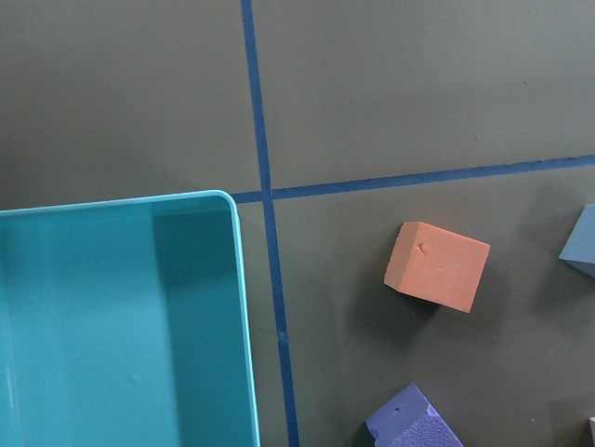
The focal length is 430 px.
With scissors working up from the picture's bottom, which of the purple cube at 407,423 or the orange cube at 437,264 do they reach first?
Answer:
The purple cube.
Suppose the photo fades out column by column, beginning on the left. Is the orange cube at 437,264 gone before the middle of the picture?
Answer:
No.
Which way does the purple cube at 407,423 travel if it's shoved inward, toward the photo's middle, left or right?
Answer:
Left.
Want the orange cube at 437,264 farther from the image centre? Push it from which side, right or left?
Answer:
Left.
